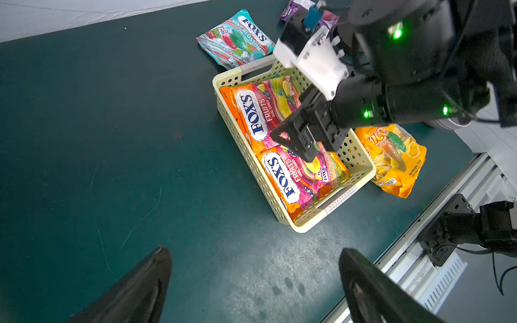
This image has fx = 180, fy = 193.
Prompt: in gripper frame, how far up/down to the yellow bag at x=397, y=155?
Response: 9.3 cm down

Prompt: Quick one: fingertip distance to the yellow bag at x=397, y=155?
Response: 44.6 cm

